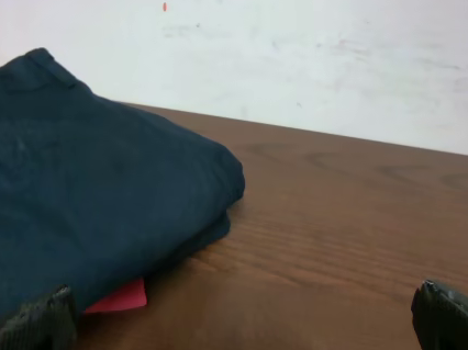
the navy garment at (59, 190) side relative to gripper (left/right) - Left.
forward distance from the fingertips along the gripper's axis to the navy garment at (59, 190) - 11.3 centimeters.
